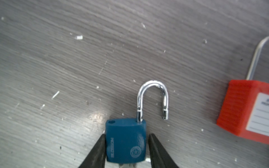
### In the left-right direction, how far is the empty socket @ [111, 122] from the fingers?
1.5 centimetres to the left

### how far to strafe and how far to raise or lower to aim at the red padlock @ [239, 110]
9.5 centimetres to the right and 3.4 centimetres up

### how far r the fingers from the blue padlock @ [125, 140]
1.4 centimetres

